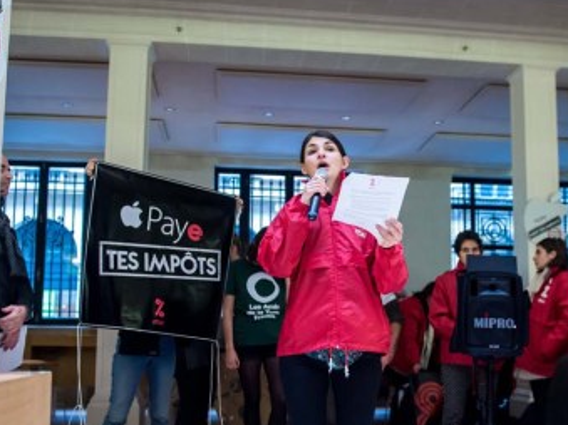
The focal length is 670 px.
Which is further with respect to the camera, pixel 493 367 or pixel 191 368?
pixel 191 368

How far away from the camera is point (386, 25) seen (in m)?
6.07

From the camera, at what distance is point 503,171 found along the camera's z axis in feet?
37.4

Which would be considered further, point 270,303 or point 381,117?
point 381,117

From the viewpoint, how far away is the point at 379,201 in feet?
7.12

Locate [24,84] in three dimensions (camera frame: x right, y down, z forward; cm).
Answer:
(-296, -145, 802)

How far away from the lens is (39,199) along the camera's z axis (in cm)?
1111

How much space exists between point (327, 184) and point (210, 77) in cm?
556

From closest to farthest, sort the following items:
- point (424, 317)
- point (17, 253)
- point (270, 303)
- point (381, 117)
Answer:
1. point (17, 253)
2. point (270, 303)
3. point (424, 317)
4. point (381, 117)

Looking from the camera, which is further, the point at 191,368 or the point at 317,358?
the point at 191,368

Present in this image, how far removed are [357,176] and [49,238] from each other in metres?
9.72

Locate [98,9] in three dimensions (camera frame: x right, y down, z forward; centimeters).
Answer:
(-154, -168, 583)

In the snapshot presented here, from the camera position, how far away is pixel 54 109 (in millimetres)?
8992

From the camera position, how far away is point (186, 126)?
9486 mm

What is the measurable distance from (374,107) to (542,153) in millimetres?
2810

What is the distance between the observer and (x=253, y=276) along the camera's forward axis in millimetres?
4352

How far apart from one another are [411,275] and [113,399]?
7844 millimetres

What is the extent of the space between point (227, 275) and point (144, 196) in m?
0.66

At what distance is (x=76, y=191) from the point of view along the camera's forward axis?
11.2 m

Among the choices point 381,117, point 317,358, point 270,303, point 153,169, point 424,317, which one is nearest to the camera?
point 317,358

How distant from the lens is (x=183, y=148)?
34.8 ft

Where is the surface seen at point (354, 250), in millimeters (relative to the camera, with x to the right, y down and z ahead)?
(247, 133, 2325)

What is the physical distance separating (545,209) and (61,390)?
5618mm
